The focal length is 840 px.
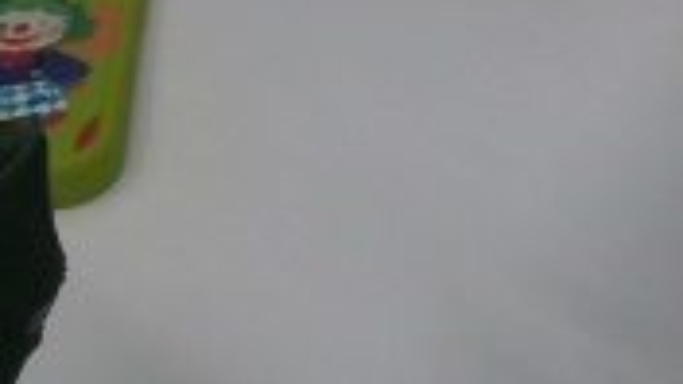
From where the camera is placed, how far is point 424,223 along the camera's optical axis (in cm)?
22.7

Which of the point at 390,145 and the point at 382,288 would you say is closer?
the point at 382,288

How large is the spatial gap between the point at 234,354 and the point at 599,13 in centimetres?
18.4

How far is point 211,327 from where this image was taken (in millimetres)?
202

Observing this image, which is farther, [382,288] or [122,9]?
[122,9]

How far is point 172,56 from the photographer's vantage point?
0.913 feet

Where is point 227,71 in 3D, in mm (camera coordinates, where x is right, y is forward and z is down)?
(-38, 273, -40)

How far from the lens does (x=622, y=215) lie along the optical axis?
0.749 feet

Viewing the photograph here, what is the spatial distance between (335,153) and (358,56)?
0.05 metres

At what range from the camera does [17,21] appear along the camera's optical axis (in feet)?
0.89

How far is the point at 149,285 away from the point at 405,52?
0.394ft

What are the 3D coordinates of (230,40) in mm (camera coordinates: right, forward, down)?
(-38, 285, -52)

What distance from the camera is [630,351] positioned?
0.20 meters

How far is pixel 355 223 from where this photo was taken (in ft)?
0.74

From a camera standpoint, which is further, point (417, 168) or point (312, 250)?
point (417, 168)

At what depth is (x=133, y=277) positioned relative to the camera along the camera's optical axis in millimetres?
213

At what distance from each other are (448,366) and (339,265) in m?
0.04

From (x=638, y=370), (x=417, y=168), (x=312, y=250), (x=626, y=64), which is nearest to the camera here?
(x=638, y=370)

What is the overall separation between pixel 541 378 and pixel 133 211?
0.11m

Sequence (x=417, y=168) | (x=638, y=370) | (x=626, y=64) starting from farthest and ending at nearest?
1. (x=626, y=64)
2. (x=417, y=168)
3. (x=638, y=370)

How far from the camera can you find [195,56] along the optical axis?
0.28 meters

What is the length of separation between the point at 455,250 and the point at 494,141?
4.5 cm

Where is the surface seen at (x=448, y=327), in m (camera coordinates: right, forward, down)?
(0.025, 0.203, 0.032)
